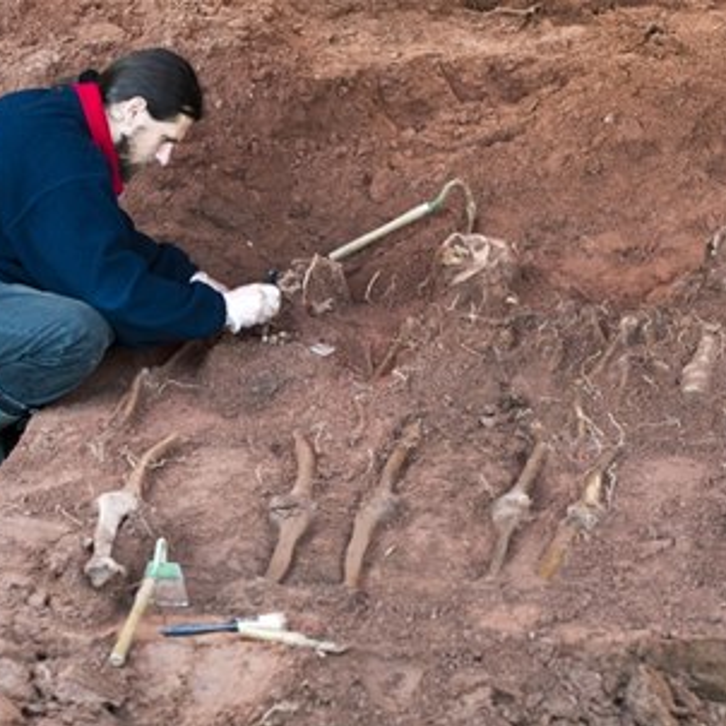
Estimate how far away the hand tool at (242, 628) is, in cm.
358.0
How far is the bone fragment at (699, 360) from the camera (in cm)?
460.9
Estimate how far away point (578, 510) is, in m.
4.086
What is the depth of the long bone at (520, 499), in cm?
412.1
